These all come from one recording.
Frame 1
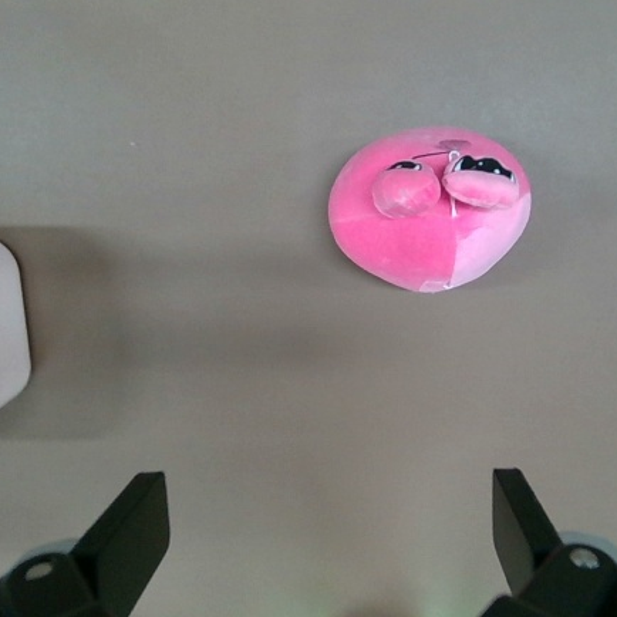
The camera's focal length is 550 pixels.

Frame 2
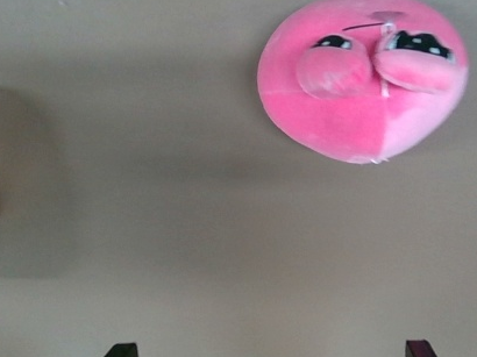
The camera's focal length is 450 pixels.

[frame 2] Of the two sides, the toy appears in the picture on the right.
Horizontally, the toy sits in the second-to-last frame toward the right.
